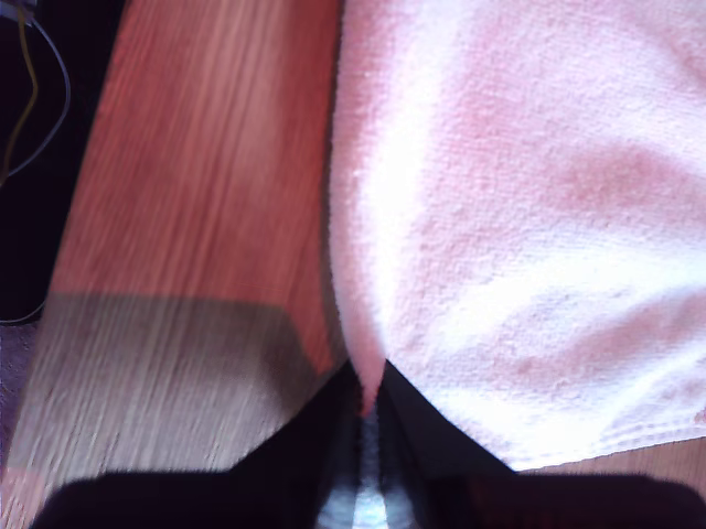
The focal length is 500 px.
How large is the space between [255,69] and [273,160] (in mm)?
21

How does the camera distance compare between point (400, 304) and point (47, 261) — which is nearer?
point (47, 261)

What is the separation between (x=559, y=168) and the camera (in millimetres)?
147

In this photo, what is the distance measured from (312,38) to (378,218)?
46 mm

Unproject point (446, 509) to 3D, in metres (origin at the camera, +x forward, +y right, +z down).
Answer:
(0.063, 0.011, 0.030)

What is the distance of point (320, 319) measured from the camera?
129 mm

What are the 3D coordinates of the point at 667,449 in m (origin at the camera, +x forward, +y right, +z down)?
(0.197, 0.121, 0.072)

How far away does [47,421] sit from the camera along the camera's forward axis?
0.346 feet

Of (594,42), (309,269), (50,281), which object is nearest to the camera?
(50,281)

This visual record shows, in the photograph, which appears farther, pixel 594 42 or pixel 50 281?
pixel 594 42

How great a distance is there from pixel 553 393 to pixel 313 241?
0.091m

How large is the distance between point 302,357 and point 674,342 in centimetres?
13.5

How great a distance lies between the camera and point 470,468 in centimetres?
7.8

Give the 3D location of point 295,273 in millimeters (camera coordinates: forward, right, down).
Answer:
(125, -16, 2)

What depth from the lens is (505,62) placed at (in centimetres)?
13.6

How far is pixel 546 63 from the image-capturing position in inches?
5.58

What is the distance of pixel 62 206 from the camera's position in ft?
0.342

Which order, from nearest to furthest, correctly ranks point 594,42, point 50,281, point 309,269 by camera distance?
1. point 50,281
2. point 309,269
3. point 594,42

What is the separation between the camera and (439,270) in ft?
0.443

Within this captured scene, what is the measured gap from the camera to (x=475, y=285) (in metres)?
0.139

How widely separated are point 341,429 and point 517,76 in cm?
10.6

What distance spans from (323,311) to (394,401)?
0.036 meters

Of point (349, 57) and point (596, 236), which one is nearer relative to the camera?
point (349, 57)
